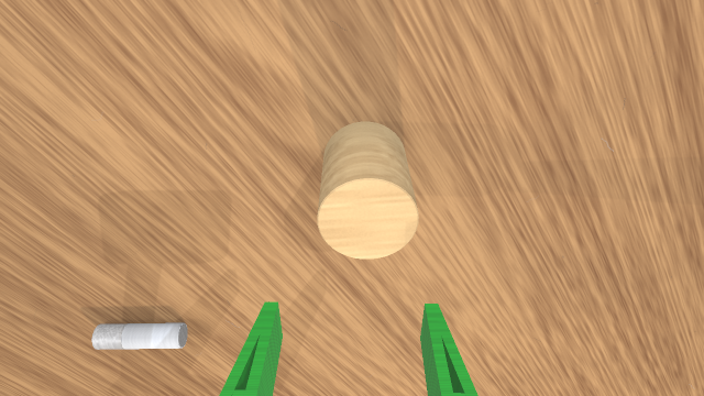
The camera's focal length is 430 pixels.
1. You're trying to reach the battery at pixel (x=140, y=336). Move left or right?
My answer: left.
2. Still short of the cylinder at pixel (x=366, y=193) after the jaws advance 8 cm straight ahead? Write 1 for yes and 0 for no.
0
3. Of the point at (x=690, y=56) and the point at (x=134, y=63), which is nearer to your fingertips?
It's the point at (x=134, y=63) that's closer.
4. lateral offset of the cylinder at pixel (x=366, y=193) from the gripper fingers? Measure in centimetres.
About 0.5 cm right, I think.
5. What distance is the battery at pixel (x=140, y=336) from the camera at? Measure in centimetres.
Looks like 24.6 cm.
6. How far must the arm move sideways so the gripper is aligned with the point at (x=133, y=90)? Measure in centimetres.
9.1 cm left, approximately.
7. What's the distance from my viewpoint to the point at (x=133, y=90)? Measure in centimetres.
I'd say 17.6 cm.
